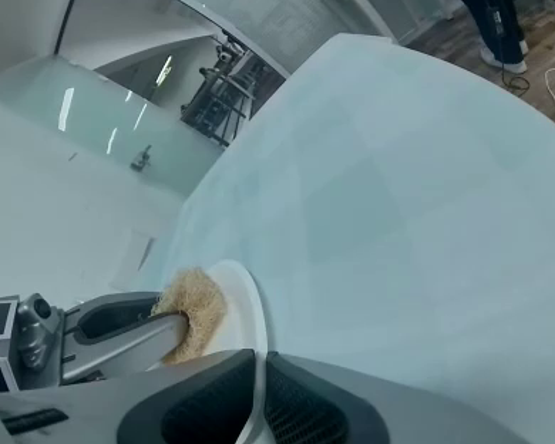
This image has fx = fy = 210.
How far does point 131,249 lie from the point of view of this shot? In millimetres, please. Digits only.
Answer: 962
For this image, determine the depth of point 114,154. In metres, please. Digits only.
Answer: 1.132
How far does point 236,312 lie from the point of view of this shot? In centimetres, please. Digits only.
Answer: 14.1
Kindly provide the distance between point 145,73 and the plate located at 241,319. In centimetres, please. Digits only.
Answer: 426.5
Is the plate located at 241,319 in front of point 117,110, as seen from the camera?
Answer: Yes.
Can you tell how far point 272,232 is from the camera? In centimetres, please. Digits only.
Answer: 15.5
